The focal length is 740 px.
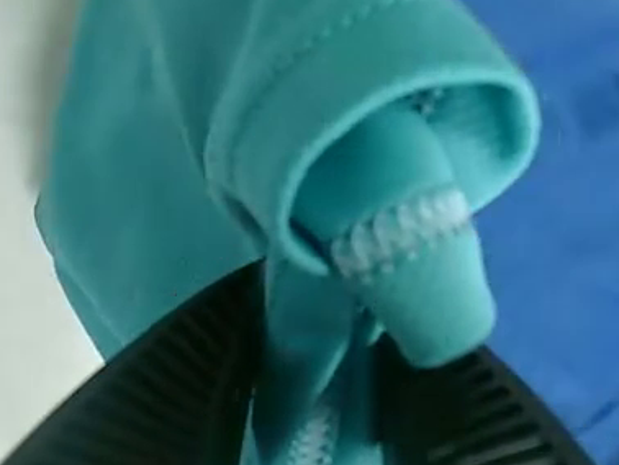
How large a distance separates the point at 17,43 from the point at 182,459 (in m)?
0.179

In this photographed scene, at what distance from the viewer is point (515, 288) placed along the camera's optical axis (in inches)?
9.94

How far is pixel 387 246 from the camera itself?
88 millimetres

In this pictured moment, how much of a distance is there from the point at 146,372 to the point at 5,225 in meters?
0.160

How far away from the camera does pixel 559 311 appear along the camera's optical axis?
0.846 ft

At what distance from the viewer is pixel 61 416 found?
0.311 ft

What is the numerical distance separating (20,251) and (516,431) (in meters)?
0.196

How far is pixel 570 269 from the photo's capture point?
25.7 cm

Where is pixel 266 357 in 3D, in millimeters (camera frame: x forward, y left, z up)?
(118, 7, -20)

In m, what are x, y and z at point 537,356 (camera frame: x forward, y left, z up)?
(0.259, -0.080, -0.043)

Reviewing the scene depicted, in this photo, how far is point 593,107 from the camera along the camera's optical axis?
0.799 ft

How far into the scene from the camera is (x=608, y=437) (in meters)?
0.272

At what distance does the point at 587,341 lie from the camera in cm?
26.3

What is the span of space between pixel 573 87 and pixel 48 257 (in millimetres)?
182

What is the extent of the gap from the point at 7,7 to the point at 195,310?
6.09 inches

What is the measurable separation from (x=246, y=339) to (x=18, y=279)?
158 millimetres

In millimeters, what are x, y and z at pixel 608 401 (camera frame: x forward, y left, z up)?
(269, -109, -62)

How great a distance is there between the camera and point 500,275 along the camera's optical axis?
251mm
